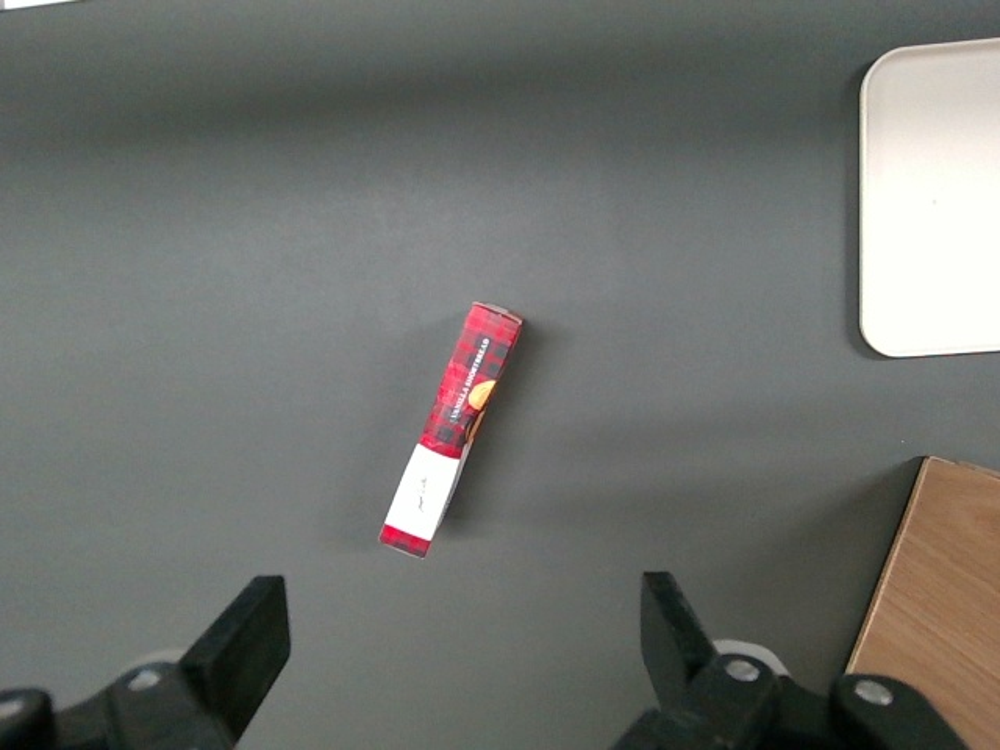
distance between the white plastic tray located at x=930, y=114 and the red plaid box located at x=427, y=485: 53 centimeters
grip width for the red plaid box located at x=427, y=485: 4 centimeters
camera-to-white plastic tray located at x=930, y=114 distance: 52 centimeters
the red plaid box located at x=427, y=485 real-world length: 21 centimeters
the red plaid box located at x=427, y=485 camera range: 49 centimeters
